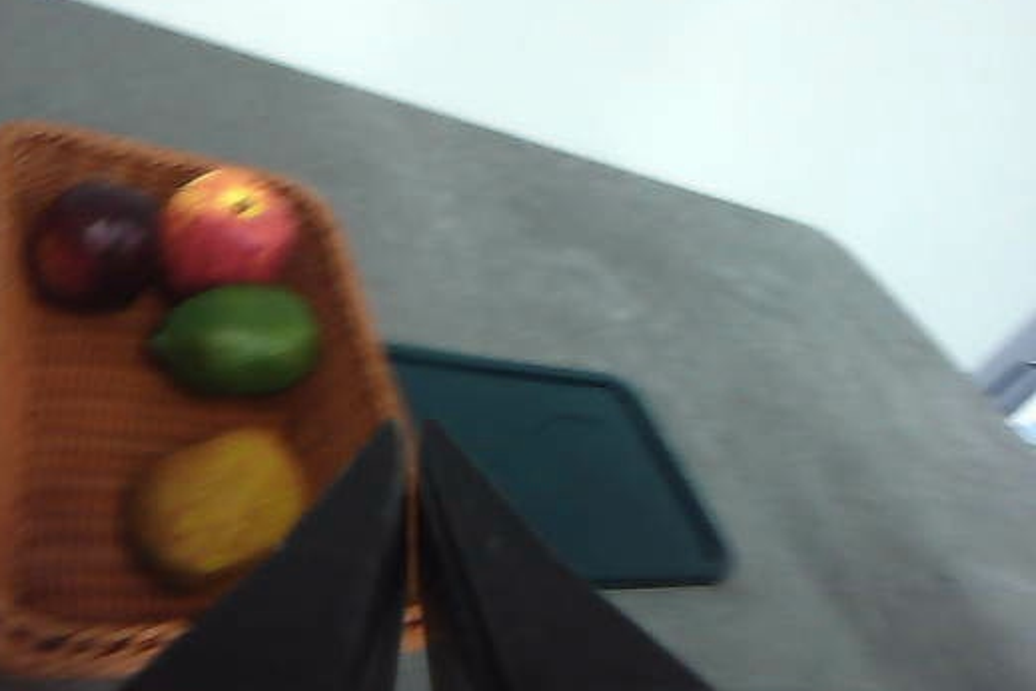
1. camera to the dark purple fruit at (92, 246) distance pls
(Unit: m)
0.433 m
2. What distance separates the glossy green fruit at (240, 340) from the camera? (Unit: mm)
434 mm
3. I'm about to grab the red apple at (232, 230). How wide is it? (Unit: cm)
7.3 cm
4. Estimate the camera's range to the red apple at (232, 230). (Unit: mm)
465 mm
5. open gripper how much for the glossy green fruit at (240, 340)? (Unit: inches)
2.1 in
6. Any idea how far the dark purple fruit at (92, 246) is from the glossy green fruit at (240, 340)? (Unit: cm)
8.3 cm
